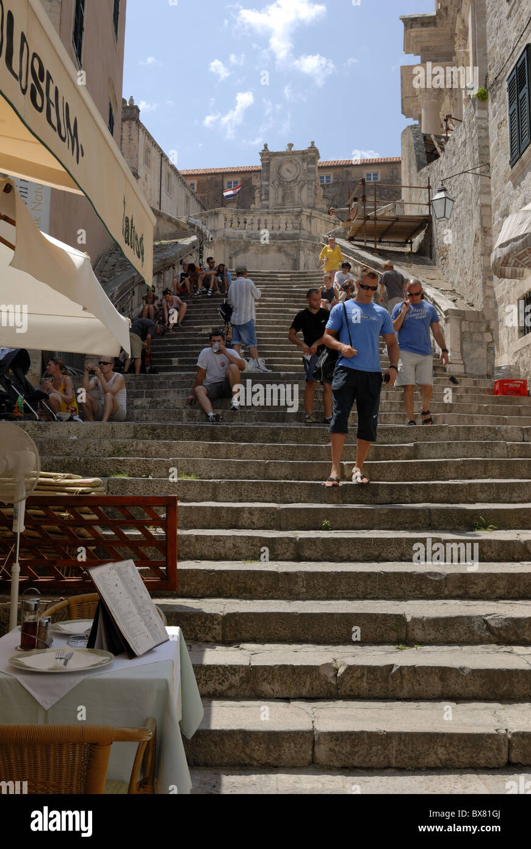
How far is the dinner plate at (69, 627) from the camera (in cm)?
326.6
